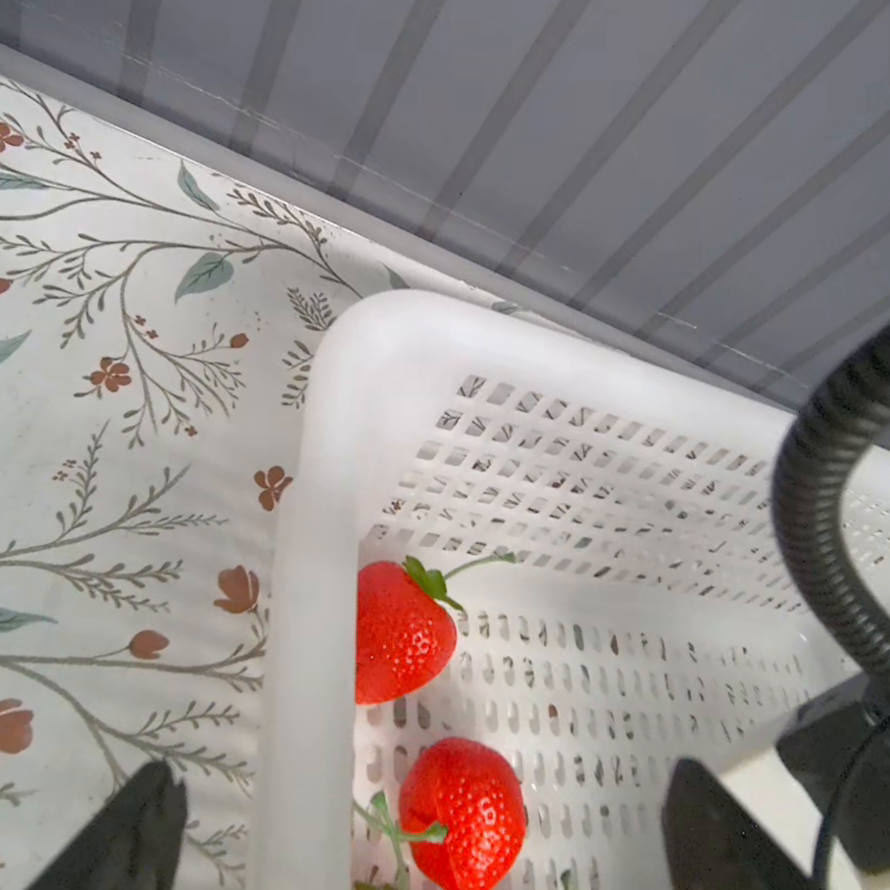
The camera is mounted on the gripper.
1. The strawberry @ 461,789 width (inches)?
~1.5in
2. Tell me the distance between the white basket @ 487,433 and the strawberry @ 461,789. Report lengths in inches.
~3.9in
